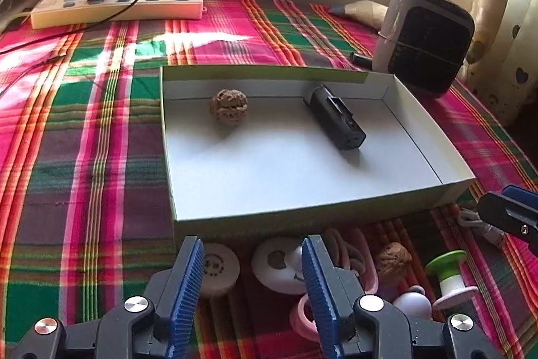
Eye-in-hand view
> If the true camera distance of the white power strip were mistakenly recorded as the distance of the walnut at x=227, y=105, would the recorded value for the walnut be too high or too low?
too high
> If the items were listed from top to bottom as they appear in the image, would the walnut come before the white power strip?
no
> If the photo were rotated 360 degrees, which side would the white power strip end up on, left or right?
left
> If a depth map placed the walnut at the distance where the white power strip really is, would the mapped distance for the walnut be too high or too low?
too high
